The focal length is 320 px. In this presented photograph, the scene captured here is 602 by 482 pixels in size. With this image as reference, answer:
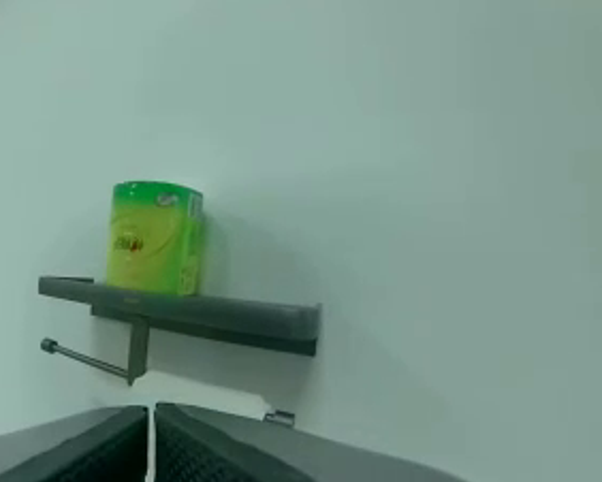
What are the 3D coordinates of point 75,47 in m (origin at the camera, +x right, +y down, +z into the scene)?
(-0.357, -0.355, 0.416)

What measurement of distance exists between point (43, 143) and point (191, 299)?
1.426ft

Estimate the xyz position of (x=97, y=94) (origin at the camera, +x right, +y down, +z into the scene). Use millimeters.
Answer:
(-285, -230, 389)

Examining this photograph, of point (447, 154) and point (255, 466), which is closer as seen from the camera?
point (255, 466)

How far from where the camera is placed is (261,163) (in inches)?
13.02

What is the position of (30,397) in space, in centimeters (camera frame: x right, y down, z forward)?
(-40.0, 26.2, 35.0)

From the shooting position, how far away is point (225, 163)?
0.338 metres

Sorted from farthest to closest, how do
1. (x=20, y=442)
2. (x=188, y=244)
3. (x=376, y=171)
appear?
1. (x=376, y=171)
2. (x=188, y=244)
3. (x=20, y=442)

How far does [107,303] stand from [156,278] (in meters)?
0.050

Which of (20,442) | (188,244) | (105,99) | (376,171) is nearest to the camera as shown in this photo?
(20,442)

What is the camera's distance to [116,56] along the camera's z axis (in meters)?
0.391

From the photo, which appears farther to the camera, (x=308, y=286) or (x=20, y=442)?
(x=308, y=286)

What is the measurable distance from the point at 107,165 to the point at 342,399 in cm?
39.1

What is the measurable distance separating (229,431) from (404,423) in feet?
0.822

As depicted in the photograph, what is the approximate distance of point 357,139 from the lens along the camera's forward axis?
0.318 m

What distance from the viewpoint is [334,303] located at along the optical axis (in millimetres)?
305

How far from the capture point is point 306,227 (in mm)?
317

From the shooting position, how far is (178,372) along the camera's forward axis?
0.318 metres

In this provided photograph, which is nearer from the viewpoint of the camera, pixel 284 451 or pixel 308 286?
pixel 284 451

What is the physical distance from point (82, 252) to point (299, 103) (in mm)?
332

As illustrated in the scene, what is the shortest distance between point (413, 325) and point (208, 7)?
437 mm

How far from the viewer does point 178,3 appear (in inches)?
14.95

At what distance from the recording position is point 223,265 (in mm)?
325
